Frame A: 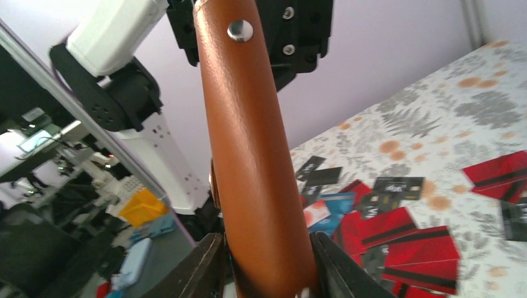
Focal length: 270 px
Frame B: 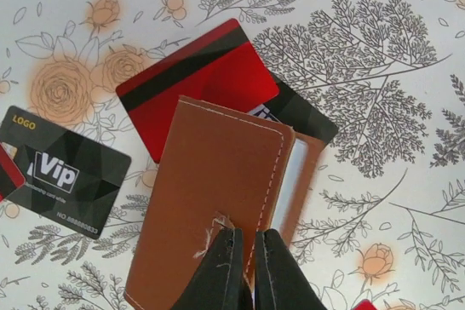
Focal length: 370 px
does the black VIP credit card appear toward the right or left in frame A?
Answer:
right
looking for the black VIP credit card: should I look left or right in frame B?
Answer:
left
